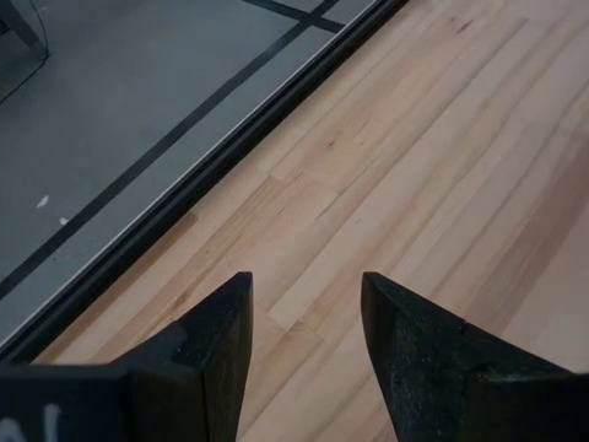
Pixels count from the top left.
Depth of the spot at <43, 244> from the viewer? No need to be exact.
150 cm.

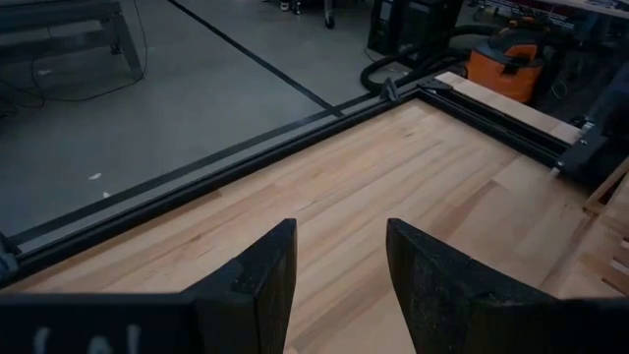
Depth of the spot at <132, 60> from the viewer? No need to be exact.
246 cm.

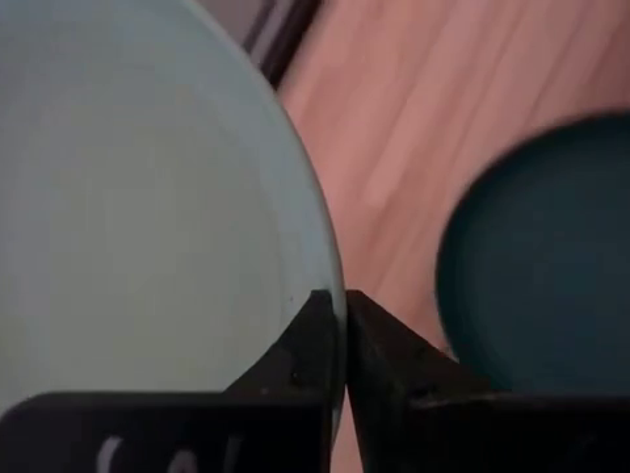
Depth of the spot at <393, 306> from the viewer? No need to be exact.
31 cm.

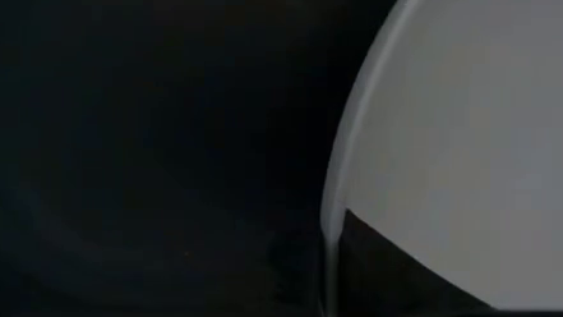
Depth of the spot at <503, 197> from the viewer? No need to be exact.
15 cm.

